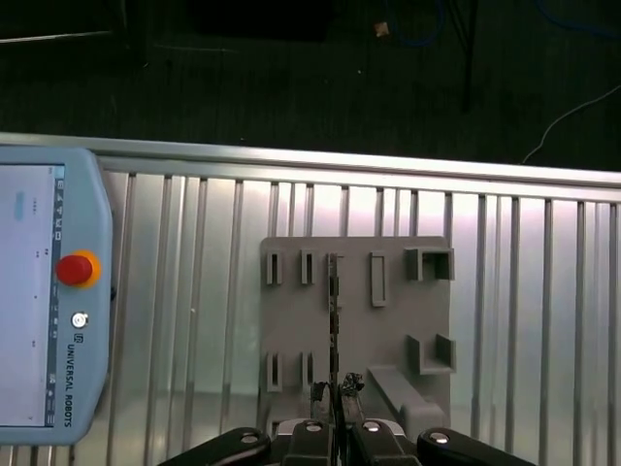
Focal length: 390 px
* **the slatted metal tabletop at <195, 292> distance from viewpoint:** 0.420 metres
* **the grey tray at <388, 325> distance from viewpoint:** 0.421 metres
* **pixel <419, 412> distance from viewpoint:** 0.285 metres
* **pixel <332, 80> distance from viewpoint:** 1.252 metres
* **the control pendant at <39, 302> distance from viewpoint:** 0.379 metres
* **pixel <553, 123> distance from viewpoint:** 1.296 metres
